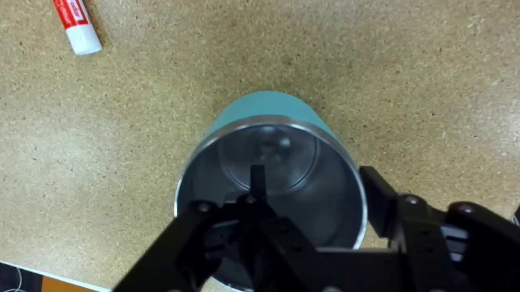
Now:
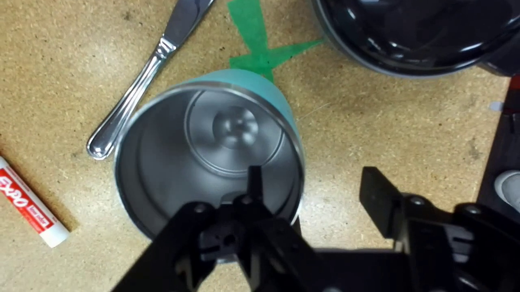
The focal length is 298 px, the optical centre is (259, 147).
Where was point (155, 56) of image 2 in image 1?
out of view
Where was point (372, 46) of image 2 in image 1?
out of view
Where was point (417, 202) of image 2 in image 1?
on the gripper
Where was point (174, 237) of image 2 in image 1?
on the gripper
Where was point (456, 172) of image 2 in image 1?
out of view
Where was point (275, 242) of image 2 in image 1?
on the gripper
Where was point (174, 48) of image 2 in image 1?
out of view
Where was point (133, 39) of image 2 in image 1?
out of view
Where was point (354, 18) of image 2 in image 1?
out of view
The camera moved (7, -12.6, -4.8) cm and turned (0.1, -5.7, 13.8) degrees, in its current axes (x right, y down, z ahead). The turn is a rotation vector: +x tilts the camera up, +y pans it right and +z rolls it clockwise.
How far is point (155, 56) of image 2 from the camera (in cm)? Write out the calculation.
Same point in image 1: out of view, so can't triangulate
Estimated depth ≈ 23.7 cm
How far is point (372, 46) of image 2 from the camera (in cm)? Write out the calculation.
Same point in image 1: out of view, so can't triangulate
Estimated depth ≈ 16.5 cm
